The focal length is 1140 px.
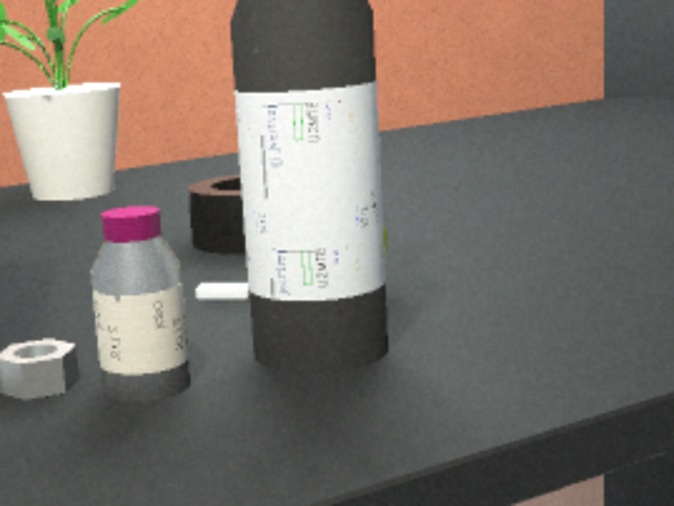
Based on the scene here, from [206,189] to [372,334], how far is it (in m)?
0.351

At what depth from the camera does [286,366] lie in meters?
0.617

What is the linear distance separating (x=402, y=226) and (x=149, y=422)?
0.466 meters

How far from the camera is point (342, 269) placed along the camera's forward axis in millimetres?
604

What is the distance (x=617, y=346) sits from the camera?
2.085 ft

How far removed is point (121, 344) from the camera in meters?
0.574

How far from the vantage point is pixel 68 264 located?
35.70 inches

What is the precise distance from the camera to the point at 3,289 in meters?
0.834

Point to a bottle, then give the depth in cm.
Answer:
[306,116], 58.3 cm

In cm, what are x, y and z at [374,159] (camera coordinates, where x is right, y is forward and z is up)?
(1.9, 61.1, 5.0)

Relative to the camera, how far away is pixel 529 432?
1.711 feet

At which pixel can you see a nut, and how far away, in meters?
[36,374], 0.588 meters

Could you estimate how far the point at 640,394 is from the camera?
0.563m

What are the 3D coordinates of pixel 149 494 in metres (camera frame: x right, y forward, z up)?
(-0.078, 0.468, -0.101)
